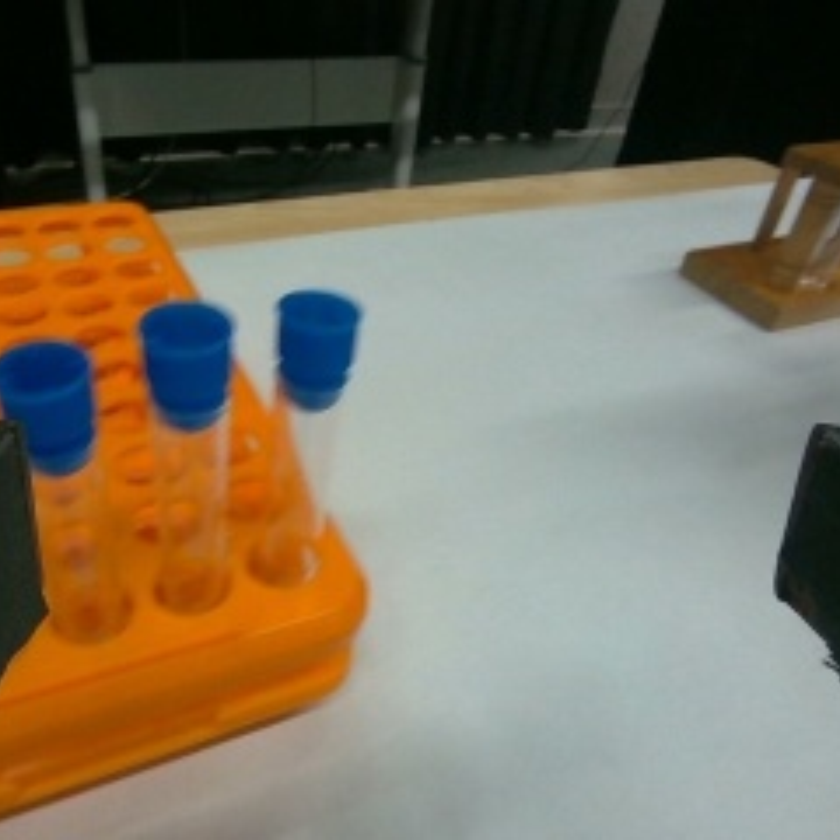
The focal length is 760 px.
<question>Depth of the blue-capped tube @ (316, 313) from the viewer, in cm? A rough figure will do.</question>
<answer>14</answer>
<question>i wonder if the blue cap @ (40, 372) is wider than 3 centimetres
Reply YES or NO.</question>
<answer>NO</answer>
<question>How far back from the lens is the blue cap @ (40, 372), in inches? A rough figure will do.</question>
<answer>5</answer>
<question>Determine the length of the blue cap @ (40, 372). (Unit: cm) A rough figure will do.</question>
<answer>2</answer>
